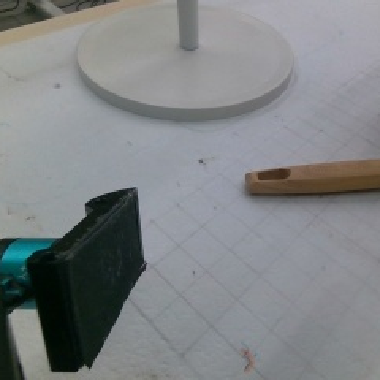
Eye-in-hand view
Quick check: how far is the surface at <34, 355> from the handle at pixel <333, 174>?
194 mm
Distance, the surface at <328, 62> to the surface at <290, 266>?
253 mm
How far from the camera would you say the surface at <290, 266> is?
195 mm
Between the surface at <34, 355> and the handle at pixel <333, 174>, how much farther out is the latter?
48 mm
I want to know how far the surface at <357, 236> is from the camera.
206 mm
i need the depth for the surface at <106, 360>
168 mm
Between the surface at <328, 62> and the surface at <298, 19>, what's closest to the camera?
the surface at <328, 62>
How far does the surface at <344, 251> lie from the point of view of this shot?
200 mm
